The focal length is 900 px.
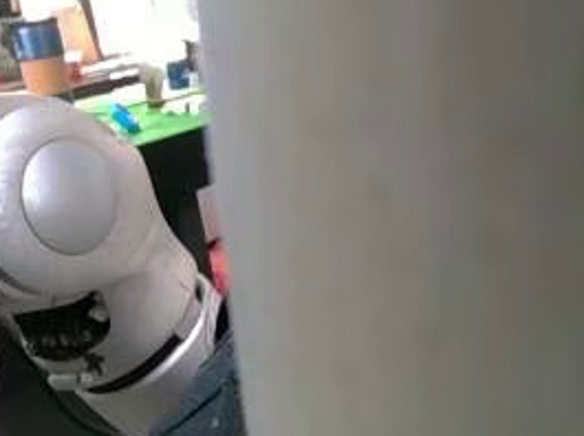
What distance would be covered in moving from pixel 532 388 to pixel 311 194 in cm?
1.7

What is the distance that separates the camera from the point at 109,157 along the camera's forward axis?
310 millimetres

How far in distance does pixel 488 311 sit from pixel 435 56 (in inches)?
0.58

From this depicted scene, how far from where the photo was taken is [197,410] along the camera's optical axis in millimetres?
84

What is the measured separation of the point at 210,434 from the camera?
0.078m

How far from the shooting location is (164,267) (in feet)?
1.111

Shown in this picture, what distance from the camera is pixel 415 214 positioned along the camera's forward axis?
1.93 inches

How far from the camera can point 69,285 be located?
30.1 centimetres

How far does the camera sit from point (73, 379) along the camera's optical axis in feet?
1.138

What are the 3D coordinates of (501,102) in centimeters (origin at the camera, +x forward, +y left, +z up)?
(4.5, -1.1, 0.6)

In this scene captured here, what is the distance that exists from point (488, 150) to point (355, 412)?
0.020 meters

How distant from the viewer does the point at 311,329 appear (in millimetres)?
57

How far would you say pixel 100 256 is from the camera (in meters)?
0.304

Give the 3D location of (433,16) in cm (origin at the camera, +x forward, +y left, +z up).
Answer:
(4.5, -0.7, 1.0)

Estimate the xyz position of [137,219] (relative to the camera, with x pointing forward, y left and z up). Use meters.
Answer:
(0.317, 0.052, 0.000)
